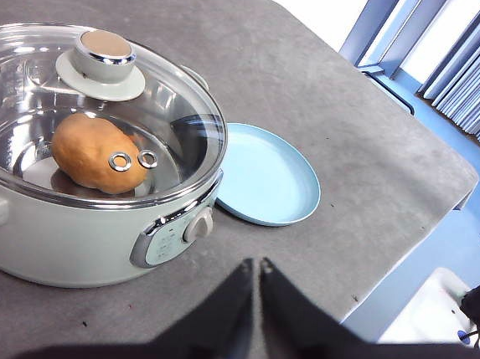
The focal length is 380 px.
alignment offset from the gripper's centerline to the lid at (48,72) (m): 0.21 left, 0.05 up
the plate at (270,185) L-R distance from jaws (m): 0.02 right
jaw tip to the potato distance (m): 0.28
the plate forward distance from tips along the gripper's axis (m): 0.42
remaining stroke from fingertips to the lid at (48,72) (m): 0.29
